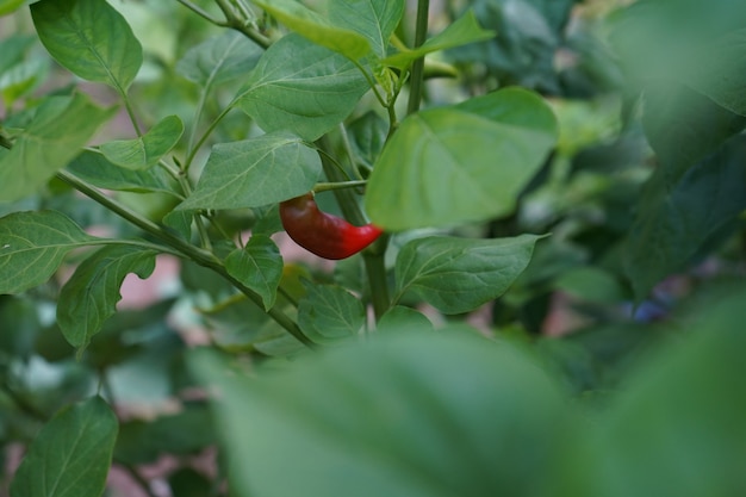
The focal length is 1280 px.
[request] Width of the red chili pepper greater than 9.8 millimetres? (Y/N)
[reply] Y
[request] Width of the large green leaf at (461, 162) greater than 20 millimetres? (Y/N)
[reply] Y
[request] How long is the large green leaf at (461, 162) in reality? Answer in mm.
[reply] about 77 millimetres
[request] I need the width of the plant stem at (179, 247). Answer in mm.
[reply] about 5 millimetres
[request] In terms of distance to the camera, which is greater: the red chili pepper or the large green leaf at (461, 162)?
[reply] the red chili pepper
[request] Depth to the plant stem at (179, 247), please. Answer in mm.
[reply] about 639 millimetres
[request] How far off is the red chili pepper at (324, 229) from the plant stem at (179, 247)? Answer in mm.
[reply] about 77 millimetres
